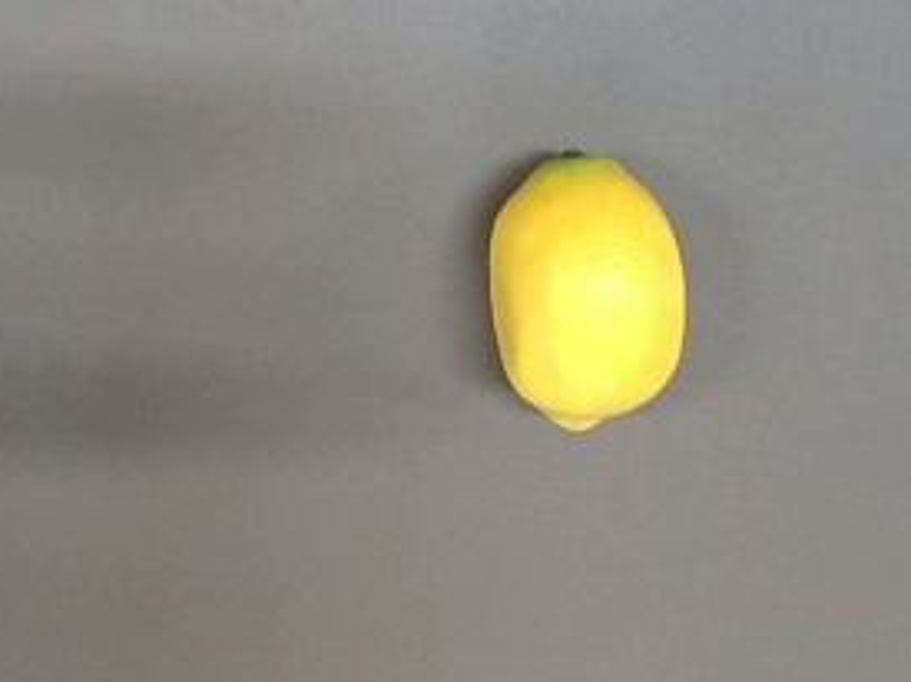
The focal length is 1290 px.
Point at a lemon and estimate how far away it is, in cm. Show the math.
Position in the image: (588, 286)
Opposite edges: (565, 156), (609, 417)
Apparent span = √((609 − 565)² + (417 − 156)²) = 265 px
Real span ≈ 8.3 cm
Depth = focal length × real span ÷ apparent span = 1290 × 8.3 ÷ 265 = 40.4 cm
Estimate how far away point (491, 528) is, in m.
0.479
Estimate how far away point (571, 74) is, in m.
0.427
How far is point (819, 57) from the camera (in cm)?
42.3
